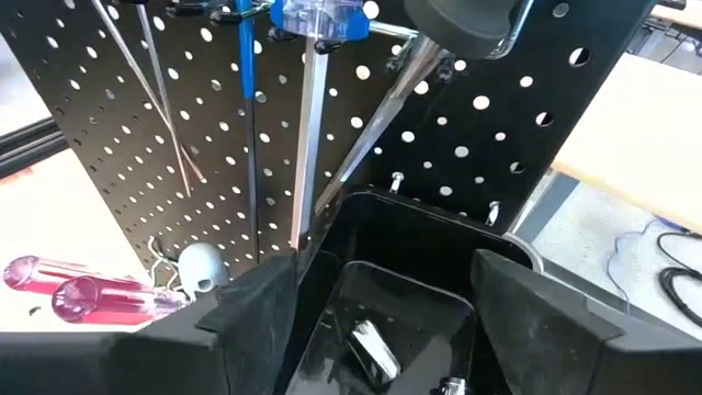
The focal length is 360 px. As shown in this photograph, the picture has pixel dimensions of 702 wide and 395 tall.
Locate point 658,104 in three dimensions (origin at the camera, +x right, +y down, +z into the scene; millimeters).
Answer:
(780, -242, 895)

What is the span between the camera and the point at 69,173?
543mm

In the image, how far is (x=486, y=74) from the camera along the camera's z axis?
0.439 feet

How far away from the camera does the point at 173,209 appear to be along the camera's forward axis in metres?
0.28

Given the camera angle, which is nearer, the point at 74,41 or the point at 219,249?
the point at 74,41

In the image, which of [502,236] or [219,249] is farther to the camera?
[219,249]

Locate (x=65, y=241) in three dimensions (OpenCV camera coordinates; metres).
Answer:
(-0.380, 0.056, 0.463)

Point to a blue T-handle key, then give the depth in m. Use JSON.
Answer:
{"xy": [318, 17], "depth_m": 0.099}

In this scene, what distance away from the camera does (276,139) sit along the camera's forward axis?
7.55 inches

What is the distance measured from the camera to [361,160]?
17.0 cm

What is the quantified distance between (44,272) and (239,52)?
7.60 inches

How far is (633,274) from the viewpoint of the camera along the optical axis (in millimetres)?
1542

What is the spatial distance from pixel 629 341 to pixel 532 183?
0.11 meters

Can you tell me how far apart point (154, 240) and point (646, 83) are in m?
1.23

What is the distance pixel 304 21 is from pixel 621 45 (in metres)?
0.10

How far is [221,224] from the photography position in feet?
0.88

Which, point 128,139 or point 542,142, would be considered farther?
point 128,139

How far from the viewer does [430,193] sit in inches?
7.16
